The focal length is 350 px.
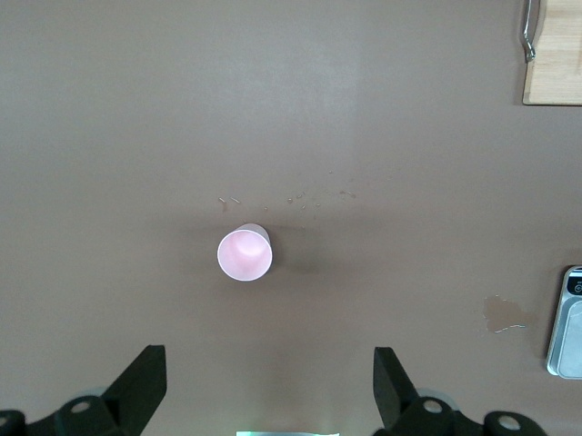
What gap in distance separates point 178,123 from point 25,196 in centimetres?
27.7

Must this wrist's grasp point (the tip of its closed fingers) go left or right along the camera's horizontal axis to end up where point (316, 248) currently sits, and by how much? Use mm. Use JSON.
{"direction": "right", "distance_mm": 48}

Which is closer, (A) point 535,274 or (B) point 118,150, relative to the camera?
(B) point 118,150

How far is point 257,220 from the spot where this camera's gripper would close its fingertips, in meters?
0.412

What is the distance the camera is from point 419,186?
557mm

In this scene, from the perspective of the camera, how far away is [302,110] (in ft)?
1.737

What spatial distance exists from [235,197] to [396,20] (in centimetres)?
35.3

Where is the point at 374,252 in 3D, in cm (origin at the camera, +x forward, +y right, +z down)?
(58.2, 13.2, 5.1)

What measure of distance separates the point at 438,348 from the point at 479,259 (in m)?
0.175

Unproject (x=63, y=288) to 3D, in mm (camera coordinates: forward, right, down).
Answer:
(593, -391, 113)

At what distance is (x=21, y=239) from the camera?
573mm

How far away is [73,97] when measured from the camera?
523mm

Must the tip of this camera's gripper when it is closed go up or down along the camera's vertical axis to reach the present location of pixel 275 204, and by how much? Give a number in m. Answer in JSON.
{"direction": "up", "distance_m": 0.090}

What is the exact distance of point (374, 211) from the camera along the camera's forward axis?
0.565m

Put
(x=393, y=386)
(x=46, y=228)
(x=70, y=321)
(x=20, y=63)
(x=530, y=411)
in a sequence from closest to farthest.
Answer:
(x=393, y=386) < (x=20, y=63) < (x=46, y=228) < (x=70, y=321) < (x=530, y=411)

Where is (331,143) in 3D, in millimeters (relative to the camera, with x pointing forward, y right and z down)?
(541, 58, -121)

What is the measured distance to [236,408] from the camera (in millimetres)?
648

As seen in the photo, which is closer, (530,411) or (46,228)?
(46,228)

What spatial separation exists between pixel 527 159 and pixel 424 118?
18.0 cm

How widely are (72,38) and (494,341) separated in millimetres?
836

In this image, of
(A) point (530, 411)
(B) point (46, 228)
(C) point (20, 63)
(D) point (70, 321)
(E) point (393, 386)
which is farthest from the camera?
(A) point (530, 411)

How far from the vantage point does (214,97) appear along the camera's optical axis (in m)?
0.524

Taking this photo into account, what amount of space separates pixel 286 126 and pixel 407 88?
0.620ft

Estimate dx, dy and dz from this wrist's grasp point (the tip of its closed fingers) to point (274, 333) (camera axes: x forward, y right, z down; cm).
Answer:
(44.9, -2.4, 13.3)

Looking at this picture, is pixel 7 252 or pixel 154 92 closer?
pixel 154 92

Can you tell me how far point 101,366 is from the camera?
2.056 ft

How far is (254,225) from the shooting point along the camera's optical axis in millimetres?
555
